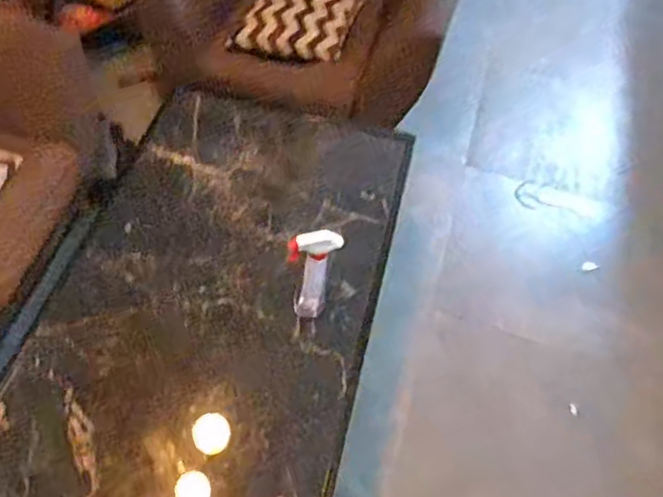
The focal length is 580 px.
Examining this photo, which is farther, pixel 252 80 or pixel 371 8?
pixel 252 80

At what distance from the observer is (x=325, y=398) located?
42.14 inches

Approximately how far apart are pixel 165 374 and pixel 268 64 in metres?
1.133

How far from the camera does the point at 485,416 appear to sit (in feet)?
5.397

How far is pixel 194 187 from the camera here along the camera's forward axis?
126.7 cm

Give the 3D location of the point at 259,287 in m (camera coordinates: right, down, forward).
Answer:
(-0.149, 0.079, 1.187)

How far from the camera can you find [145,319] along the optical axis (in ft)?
3.556

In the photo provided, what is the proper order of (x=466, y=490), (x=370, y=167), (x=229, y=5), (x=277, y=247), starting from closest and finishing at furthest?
(x=277, y=247), (x=370, y=167), (x=466, y=490), (x=229, y=5)

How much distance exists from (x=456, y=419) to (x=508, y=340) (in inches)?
16.32

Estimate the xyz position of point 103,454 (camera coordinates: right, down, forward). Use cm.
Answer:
(-39.1, 35.5, 96.9)

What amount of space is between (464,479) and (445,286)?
0.579 meters

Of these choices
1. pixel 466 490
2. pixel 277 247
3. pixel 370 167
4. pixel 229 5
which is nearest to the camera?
pixel 277 247

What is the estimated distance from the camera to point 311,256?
1.029 meters

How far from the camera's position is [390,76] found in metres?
1.737

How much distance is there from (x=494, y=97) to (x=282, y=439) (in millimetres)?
1558

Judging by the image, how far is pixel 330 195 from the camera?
52.99 inches

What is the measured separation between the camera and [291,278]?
1.200 m

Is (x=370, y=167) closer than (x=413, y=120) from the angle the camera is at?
Yes

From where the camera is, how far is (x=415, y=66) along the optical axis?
1.701 meters

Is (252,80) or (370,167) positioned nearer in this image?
(370,167)

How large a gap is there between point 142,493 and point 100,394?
18.4 centimetres

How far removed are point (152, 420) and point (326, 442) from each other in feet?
1.009

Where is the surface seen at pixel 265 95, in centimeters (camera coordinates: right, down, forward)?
(-21.8, -50.2, 188.2)
